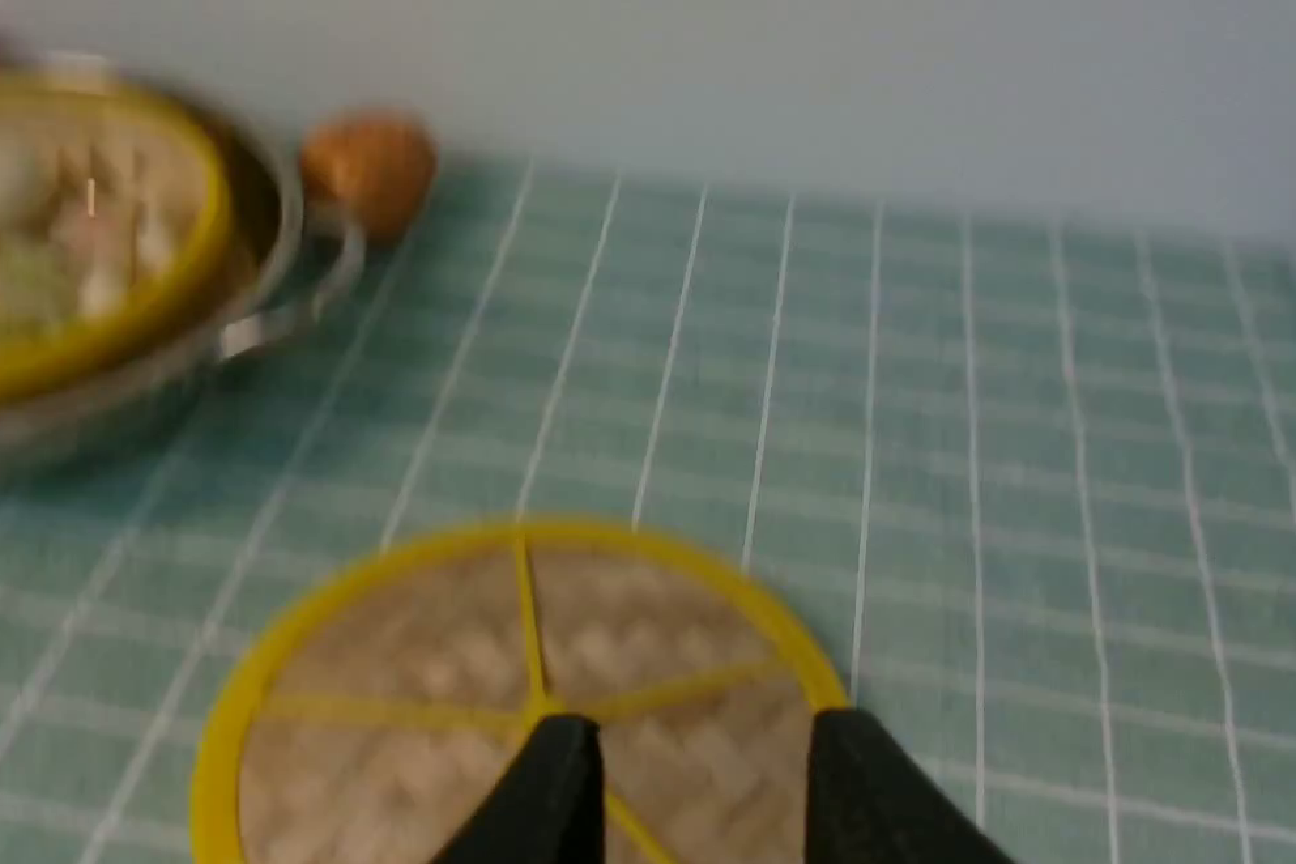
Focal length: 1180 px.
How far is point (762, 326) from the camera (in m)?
0.531
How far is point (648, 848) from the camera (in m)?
0.347
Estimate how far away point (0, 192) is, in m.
0.487
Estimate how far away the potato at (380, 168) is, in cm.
49.5
